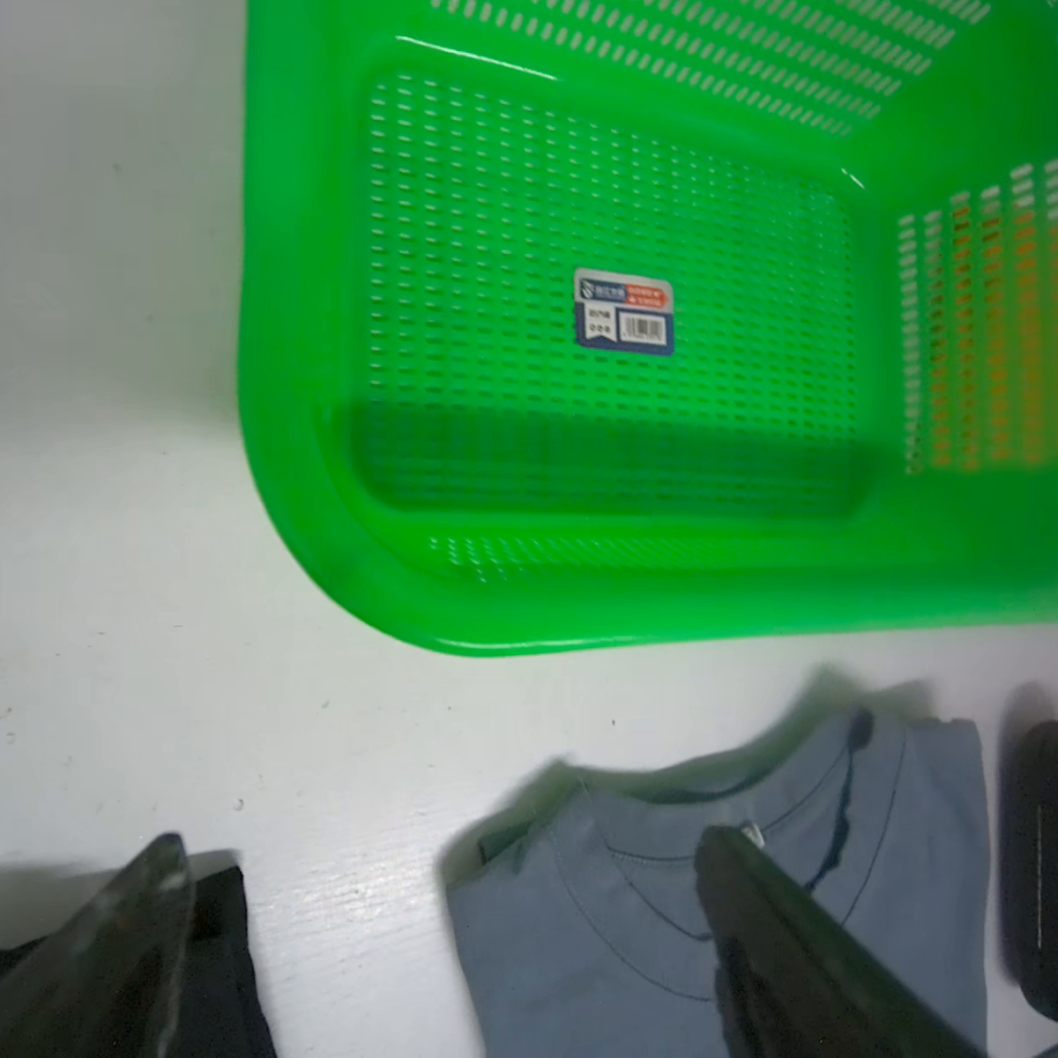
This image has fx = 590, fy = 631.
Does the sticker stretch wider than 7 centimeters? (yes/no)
No
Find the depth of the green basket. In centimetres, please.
30.1 centimeters
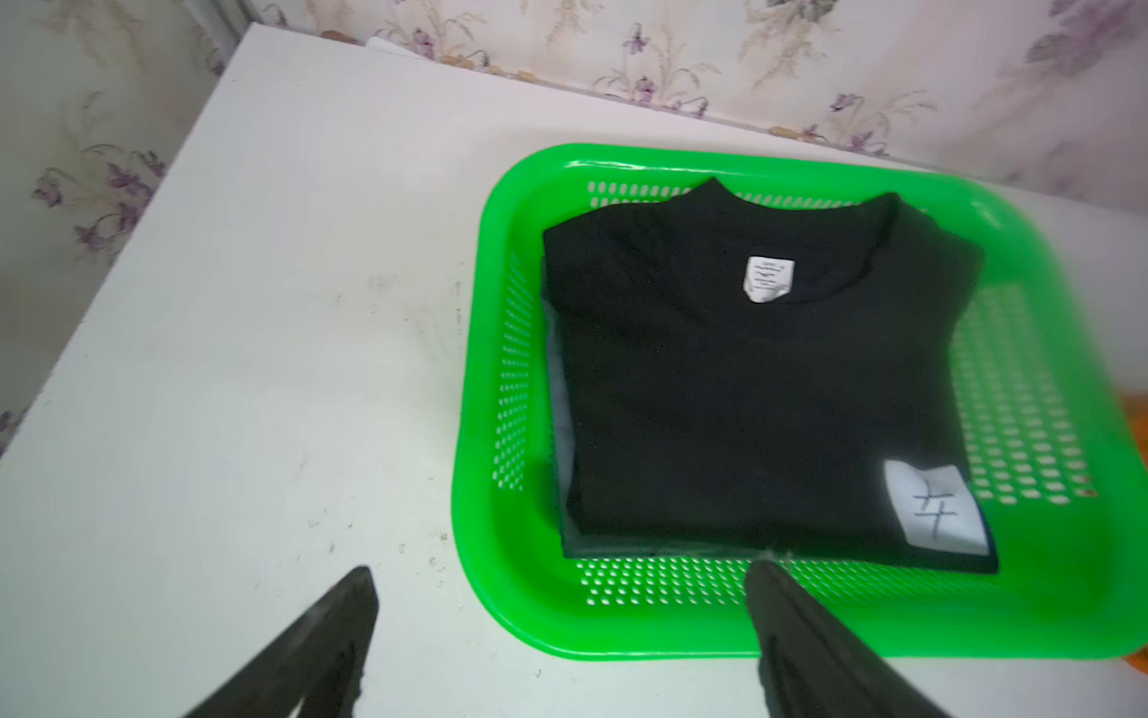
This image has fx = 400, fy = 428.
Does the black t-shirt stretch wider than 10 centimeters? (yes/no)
Yes
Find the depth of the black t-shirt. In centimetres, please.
26.8 centimeters
